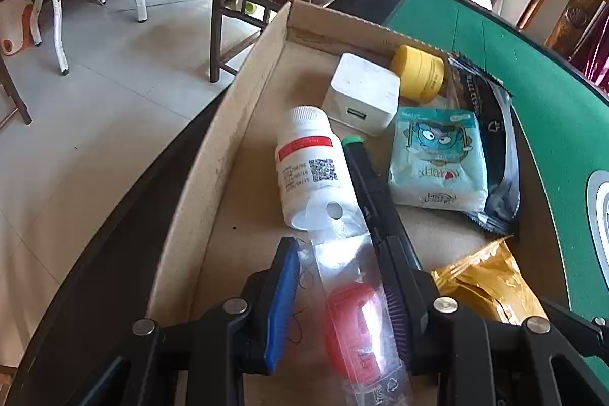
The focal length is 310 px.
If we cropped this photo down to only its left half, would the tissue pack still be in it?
no

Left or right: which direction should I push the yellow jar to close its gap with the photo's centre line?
left

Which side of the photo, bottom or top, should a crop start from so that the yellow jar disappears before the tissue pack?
top

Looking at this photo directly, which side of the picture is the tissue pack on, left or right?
right

